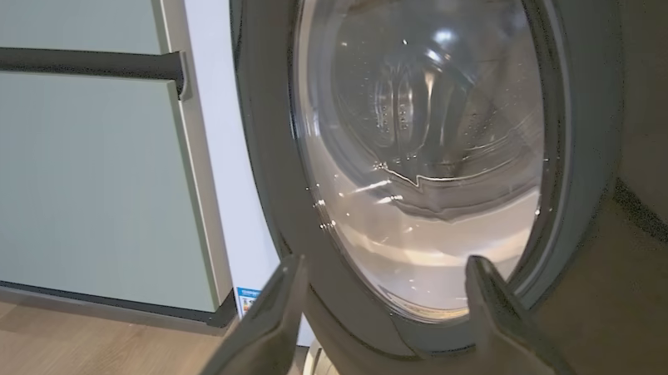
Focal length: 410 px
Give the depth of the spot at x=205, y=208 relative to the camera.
23.9 inches
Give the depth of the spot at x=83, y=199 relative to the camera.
25.5 inches
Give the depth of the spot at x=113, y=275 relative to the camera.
28.3 inches
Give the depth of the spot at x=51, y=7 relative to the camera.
20.0 inches
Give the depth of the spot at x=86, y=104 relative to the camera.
22.1 inches
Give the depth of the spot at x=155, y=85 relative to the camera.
20.7 inches
